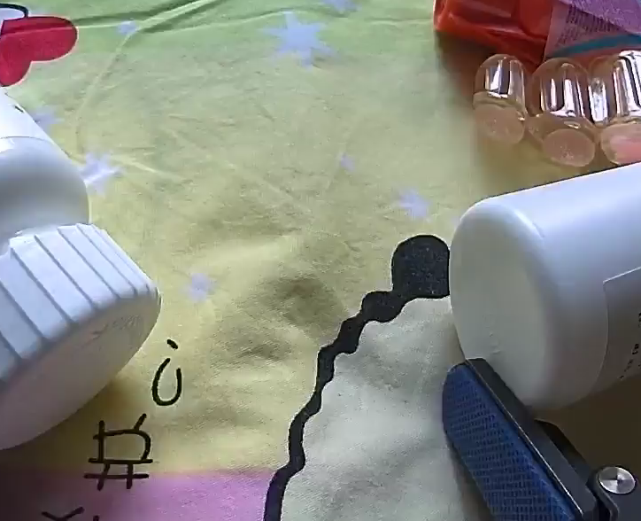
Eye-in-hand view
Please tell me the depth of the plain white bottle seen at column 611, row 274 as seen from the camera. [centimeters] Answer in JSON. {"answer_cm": 8.5}
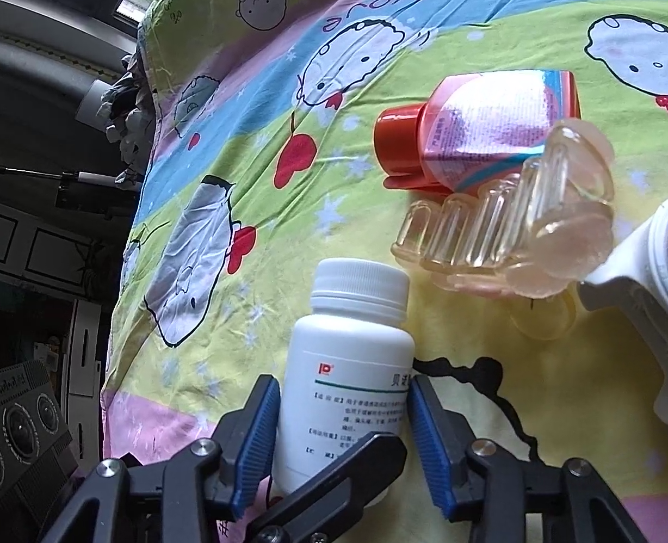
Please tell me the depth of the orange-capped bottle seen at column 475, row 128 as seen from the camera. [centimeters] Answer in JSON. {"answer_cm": 9.6}
